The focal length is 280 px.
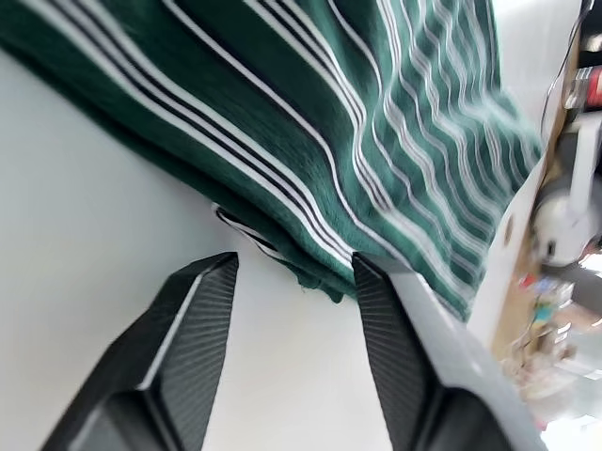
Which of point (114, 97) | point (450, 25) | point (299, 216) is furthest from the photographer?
point (450, 25)

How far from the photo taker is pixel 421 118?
0.562 ft

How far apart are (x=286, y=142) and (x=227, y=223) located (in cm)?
3.3

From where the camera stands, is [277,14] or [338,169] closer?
[277,14]

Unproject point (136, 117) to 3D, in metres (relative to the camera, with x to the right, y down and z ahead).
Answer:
(-0.043, -0.033, 0.076)

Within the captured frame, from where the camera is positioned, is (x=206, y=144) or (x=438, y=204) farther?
(x=438, y=204)

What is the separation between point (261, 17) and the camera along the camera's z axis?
77 millimetres

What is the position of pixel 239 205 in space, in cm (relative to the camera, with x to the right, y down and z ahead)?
(-2.0, -1.2, 9.3)

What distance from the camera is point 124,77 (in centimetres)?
7.3

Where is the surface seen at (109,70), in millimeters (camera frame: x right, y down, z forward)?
(-48, -43, 72)

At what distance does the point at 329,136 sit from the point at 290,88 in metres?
0.02

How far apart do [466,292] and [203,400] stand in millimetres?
242

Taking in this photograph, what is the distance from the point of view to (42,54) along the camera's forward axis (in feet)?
0.23

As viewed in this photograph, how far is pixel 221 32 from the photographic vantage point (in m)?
0.07

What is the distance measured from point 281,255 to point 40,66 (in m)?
0.08

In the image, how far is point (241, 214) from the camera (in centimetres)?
9.4

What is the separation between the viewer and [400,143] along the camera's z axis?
0.16 meters

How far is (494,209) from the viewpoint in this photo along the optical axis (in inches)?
10.17

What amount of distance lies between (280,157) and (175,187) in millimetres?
33

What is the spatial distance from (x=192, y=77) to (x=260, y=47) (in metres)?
0.02

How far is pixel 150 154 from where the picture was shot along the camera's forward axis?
81 mm

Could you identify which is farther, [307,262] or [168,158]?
[307,262]

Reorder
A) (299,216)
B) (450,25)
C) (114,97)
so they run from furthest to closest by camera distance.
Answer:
(450,25) > (299,216) > (114,97)
